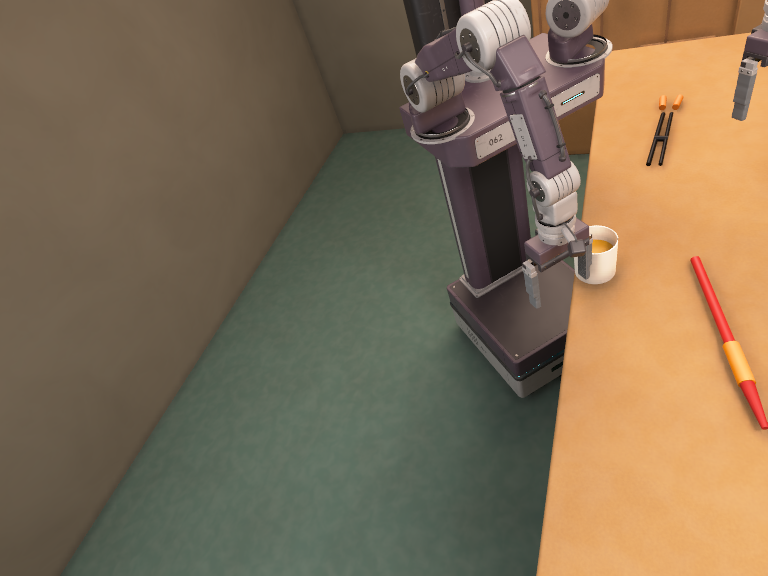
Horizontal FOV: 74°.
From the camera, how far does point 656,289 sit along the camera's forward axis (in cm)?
102.7

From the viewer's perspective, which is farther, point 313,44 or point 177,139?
point 313,44

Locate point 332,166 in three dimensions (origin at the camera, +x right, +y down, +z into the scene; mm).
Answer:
(-324, -763, 3172)

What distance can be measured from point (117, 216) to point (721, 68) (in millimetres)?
2081

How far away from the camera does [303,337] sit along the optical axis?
7.344ft

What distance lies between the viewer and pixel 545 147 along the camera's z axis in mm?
796

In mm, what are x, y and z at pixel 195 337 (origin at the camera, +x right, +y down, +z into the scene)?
(-863, 227, 2311)

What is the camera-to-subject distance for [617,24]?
81.04 inches

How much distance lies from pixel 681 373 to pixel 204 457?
5.561 feet

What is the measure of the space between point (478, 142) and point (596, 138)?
52.3 cm

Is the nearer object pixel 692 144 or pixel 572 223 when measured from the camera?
pixel 572 223

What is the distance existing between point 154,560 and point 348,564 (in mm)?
708

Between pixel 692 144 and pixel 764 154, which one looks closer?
pixel 764 154

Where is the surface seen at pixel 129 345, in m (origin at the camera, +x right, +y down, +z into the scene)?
(-1.007, 0.228, 1.998)

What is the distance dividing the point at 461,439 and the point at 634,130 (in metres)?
1.085

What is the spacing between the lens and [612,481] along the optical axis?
31.81 inches

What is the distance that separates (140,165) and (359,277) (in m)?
1.034

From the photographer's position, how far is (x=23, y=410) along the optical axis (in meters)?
1.649

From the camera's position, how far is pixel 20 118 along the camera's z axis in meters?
1.596

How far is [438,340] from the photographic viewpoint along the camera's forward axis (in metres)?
2.014

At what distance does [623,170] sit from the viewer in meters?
1.296

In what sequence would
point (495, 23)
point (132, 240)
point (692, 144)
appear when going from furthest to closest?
point (132, 240), point (692, 144), point (495, 23)

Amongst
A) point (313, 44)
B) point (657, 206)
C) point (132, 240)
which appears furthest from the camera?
point (313, 44)
